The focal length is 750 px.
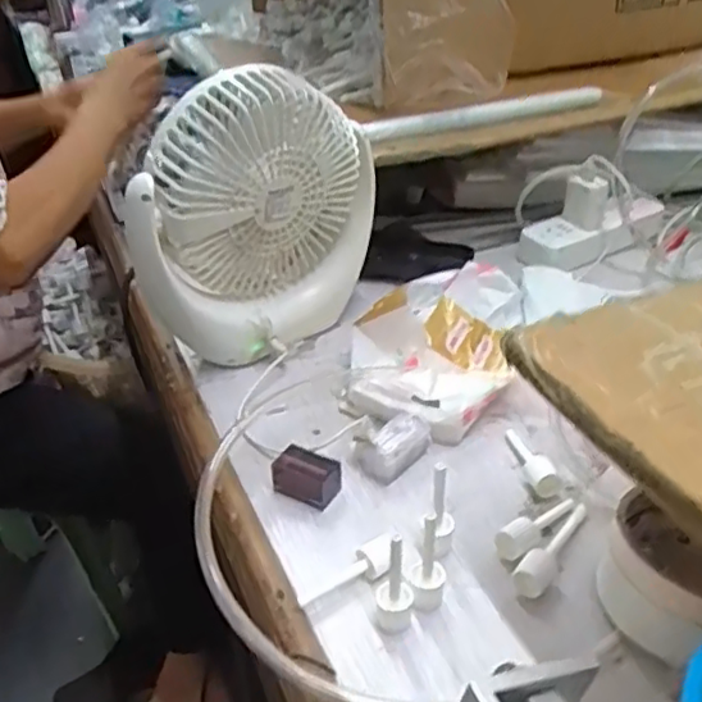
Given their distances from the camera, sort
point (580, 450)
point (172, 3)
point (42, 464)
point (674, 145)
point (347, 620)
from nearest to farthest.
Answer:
point (347, 620) → point (580, 450) → point (674, 145) → point (42, 464) → point (172, 3)

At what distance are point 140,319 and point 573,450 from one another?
1.458 feet

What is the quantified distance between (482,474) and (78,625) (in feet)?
3.254

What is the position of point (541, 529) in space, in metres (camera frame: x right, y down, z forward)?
(0.113, 0.106, 0.441)

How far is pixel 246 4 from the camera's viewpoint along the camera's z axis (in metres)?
1.136

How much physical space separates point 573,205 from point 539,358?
414 mm

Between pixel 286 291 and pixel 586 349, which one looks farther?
pixel 286 291

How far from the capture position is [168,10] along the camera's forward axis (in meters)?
1.470

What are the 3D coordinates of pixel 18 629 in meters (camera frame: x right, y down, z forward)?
(-0.558, 0.467, 1.251)

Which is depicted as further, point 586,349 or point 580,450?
point 580,450

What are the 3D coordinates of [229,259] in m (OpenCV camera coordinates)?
(-0.090, -0.068, 0.554)

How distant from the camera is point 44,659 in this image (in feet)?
4.008

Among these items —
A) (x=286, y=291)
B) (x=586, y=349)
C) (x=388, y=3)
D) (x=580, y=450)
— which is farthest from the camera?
(x=388, y=3)

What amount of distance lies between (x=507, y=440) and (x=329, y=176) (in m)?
0.238

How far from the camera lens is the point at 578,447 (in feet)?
1.622

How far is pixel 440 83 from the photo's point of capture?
76.1 cm

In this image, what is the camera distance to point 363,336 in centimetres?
56.2

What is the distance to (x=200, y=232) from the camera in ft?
1.751

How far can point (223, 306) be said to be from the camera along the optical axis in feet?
1.918

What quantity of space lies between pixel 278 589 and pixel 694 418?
23.2 centimetres

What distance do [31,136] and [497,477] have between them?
31.95 inches

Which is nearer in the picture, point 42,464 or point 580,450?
point 580,450

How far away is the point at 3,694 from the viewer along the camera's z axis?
3.962ft
